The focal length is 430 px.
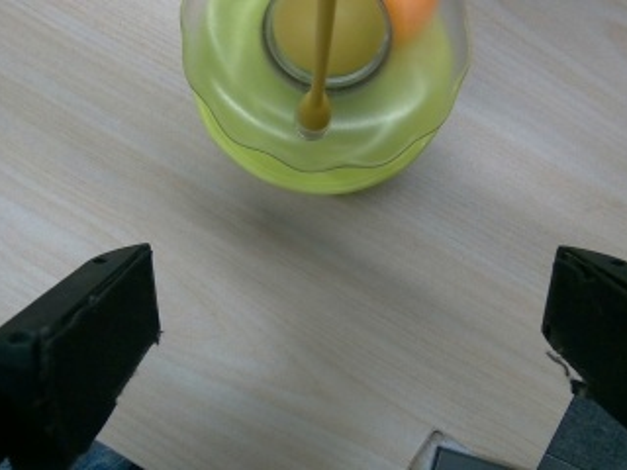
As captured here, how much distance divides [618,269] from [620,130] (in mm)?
134

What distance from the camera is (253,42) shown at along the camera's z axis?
117 mm

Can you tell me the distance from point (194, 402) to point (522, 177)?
0.531ft

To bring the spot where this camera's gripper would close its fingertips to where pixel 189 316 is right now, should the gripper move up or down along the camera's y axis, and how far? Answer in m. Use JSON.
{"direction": "down", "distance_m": 0.026}

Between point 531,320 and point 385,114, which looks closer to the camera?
point 385,114

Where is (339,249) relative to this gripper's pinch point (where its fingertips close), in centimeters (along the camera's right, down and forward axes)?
(0.2, 0.0, 6.1)

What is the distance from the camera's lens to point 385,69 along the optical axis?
0.119m

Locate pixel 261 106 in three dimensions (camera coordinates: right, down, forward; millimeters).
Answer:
(-14, -36, 118)

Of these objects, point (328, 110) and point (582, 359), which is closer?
point (582, 359)

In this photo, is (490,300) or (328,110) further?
(490,300)

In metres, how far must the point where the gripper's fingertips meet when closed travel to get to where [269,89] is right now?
0.051

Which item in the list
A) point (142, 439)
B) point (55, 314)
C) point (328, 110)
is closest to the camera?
point (55, 314)

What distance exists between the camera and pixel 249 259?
6.80 inches

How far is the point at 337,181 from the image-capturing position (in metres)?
0.130

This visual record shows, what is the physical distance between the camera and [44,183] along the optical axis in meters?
0.174

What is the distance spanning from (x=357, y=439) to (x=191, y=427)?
0.218 ft

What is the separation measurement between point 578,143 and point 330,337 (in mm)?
131

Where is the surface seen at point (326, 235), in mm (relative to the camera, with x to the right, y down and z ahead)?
(5, 0, 174)

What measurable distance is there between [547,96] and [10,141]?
22.5cm

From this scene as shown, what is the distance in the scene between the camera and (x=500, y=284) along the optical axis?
173mm

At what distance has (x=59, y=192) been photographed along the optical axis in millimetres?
174

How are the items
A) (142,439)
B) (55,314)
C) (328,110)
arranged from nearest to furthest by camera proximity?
(55,314) < (328,110) < (142,439)

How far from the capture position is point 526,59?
0.587 ft

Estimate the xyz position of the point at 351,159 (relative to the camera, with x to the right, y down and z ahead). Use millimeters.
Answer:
(11, -22, 125)

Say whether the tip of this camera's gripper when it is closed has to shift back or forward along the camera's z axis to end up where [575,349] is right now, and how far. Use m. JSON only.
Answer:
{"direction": "back", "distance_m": 0.029}

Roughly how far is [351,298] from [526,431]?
88mm

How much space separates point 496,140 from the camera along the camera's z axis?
17.7cm
